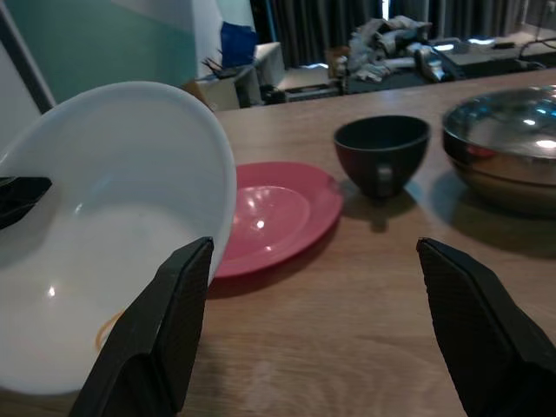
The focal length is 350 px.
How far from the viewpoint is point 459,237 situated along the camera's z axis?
29.3 cm

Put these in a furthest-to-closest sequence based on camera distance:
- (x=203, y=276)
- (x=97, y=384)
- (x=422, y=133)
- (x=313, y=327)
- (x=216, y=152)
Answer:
(x=422, y=133), (x=313, y=327), (x=216, y=152), (x=203, y=276), (x=97, y=384)

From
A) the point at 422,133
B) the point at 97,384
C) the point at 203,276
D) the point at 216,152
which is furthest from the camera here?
the point at 422,133

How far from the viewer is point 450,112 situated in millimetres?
339

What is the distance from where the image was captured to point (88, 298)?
0.608 ft

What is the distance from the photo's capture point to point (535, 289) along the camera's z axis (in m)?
0.233

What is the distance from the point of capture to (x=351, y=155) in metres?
0.322

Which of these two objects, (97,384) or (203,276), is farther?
(203,276)

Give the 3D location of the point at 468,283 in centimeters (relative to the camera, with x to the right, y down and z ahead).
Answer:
(4.3, 1.8, 8.0)

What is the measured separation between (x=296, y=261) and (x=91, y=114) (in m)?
0.188

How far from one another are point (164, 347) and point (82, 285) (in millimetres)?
148

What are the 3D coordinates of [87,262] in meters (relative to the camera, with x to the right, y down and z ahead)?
(-0.105, 0.032, 0.194)

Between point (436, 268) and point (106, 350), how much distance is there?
81 mm

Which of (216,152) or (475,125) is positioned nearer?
(216,152)

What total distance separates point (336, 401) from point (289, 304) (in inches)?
3.14

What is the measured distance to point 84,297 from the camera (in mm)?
185

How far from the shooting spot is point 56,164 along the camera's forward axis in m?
0.201

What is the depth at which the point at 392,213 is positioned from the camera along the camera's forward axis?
1.113 ft

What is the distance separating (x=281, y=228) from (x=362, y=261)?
8.5 cm

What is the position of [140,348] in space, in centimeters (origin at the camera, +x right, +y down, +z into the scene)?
(-2.5, 2.6, 6.4)

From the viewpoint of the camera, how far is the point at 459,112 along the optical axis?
34.4 centimetres

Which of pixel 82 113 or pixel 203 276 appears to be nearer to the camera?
pixel 203 276

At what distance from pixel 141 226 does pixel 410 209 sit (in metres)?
0.247
